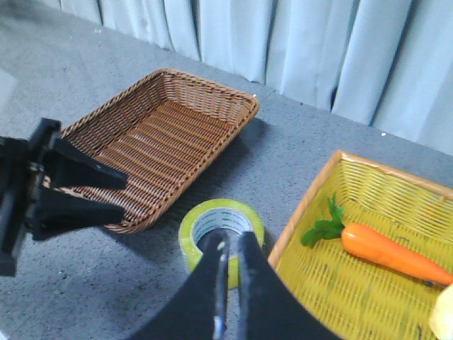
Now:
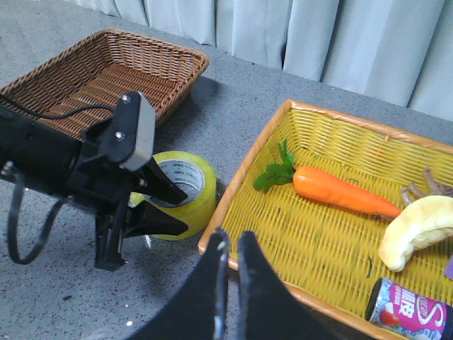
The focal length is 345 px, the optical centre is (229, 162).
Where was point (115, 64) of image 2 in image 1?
[169, 101]
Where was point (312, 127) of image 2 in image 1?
[362, 180]
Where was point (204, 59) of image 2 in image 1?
[255, 103]
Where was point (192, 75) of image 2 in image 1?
[244, 120]
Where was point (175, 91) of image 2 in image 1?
[227, 136]
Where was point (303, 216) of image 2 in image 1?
[350, 275]
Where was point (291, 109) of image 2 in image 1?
[341, 160]
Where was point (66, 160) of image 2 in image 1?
moved
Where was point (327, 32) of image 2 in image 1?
[380, 80]
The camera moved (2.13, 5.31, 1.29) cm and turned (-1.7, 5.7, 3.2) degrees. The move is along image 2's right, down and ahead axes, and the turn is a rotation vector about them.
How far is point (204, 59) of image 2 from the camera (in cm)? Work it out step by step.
In image 1: (255, 103)
Lens distortion: small
Corrected for the turn = (255, 103) rotated by (1.7, -5.7, -3.2) degrees = (217, 92)
Shift in y = 92 - 59 = 33 px
Pixels from centre = 92 - 162 = -70 px
Depth = (focal length × move down - pixels from centre × move ahead) / shift = (345 × 5.31 - (-70) × 1.29) / 33 = (1831.95 - (-90.3)) / 33 = 1922.25 / 33 = 58.2 cm
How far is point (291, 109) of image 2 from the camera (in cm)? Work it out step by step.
In image 1: (341, 160)
Lens distortion: small
Corrected for the turn = (341, 160) rotated by (1.7, -5.7, -3.2) degrees = (304, 145)
Shift in y = 145 - 109 = 36 px
Pixels from centre = 145 - 162 = -17 px
Depth = (focal length × move down - pixels from centre × move ahead) / shift = (345 × 5.31 - (-17) × 1.29) / 36 = (1831.95 - (-21.93)) / 36 = 1853.88 / 36 = 51.5 cm
